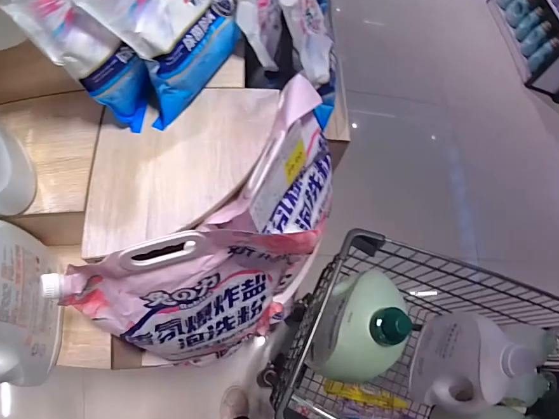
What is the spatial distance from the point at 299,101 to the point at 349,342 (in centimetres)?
38.1

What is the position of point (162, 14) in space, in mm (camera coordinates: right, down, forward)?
(-139, -243, 420)

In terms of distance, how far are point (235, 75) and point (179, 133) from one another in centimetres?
12.4

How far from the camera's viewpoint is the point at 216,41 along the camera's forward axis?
1.643 ft

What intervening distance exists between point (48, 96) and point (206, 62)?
26.6 centimetres

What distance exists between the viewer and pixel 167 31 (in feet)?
1.390

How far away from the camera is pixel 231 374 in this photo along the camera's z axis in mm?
1254

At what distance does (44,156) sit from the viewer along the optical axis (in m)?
0.473

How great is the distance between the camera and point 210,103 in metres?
0.530

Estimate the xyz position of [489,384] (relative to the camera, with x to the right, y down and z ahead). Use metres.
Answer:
(0.401, 0.313, 0.604)

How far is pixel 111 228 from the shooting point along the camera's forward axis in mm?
449

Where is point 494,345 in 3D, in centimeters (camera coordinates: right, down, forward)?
(41.9, 24.6, 63.9)

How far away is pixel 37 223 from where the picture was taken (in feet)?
1.714

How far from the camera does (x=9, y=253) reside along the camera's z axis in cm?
40.5

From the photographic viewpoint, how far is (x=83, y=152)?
48.2cm
